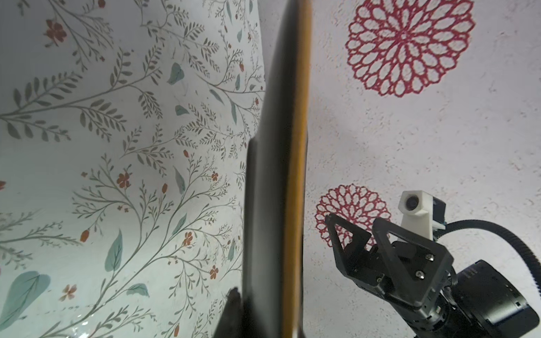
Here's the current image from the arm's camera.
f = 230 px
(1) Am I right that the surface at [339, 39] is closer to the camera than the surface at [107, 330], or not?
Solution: No.
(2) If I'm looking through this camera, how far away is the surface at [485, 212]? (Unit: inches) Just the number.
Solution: 18.6
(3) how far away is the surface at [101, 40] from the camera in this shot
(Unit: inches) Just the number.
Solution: 7.6
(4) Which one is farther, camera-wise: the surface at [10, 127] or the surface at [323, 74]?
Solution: surface at [323, 74]
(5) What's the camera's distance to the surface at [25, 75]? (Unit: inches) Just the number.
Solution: 5.8
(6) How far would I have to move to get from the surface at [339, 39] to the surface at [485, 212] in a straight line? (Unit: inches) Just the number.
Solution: 17.1
